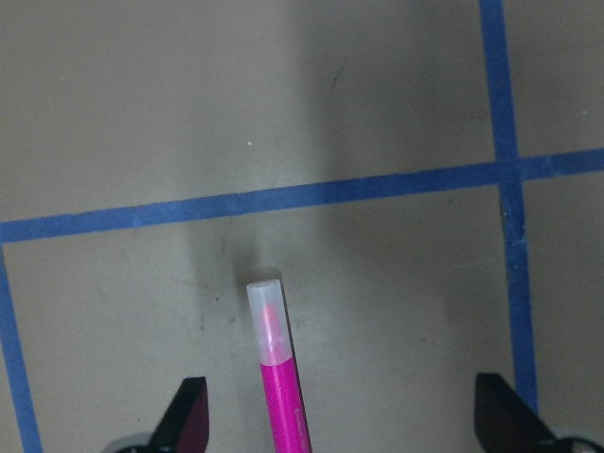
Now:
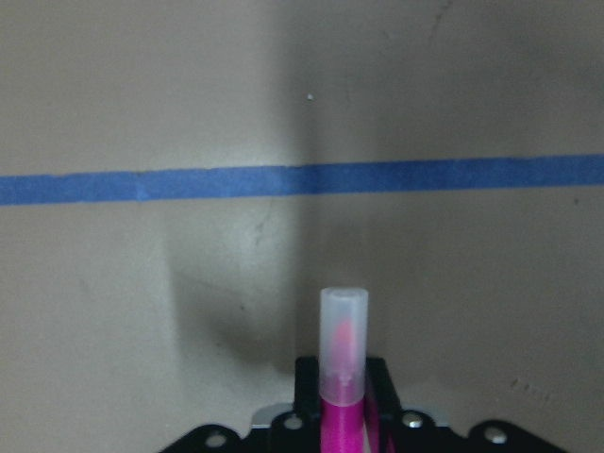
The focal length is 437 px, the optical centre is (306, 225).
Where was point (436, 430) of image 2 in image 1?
on the gripper
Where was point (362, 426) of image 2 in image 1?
moved
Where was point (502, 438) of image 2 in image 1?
on the gripper
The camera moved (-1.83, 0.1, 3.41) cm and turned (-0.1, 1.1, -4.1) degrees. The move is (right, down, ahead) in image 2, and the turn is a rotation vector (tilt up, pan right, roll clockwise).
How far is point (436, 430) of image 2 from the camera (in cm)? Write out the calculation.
Same point in image 1: it moves with the camera, so can't triangulate
Depth: about 11.1 cm
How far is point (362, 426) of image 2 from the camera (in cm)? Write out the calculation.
Same point in image 1: it moved, so can't triangulate
Depth: about 14.7 cm
